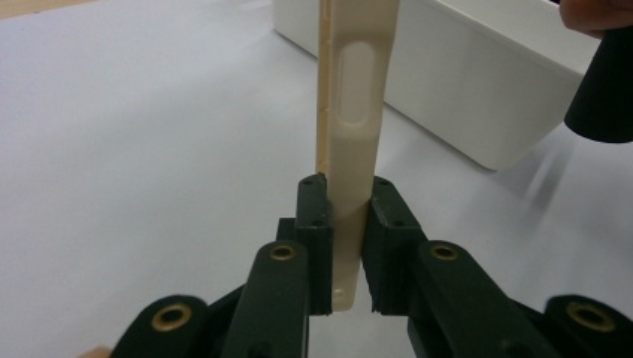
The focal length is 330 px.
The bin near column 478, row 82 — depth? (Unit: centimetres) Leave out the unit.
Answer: 22.2
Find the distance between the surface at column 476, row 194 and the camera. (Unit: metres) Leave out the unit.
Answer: 0.247
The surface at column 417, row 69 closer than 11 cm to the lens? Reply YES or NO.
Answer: NO.
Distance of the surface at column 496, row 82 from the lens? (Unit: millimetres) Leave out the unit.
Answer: 214
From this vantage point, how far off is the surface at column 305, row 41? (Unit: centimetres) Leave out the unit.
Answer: 30.8
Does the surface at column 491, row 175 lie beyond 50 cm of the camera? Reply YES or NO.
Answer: NO.
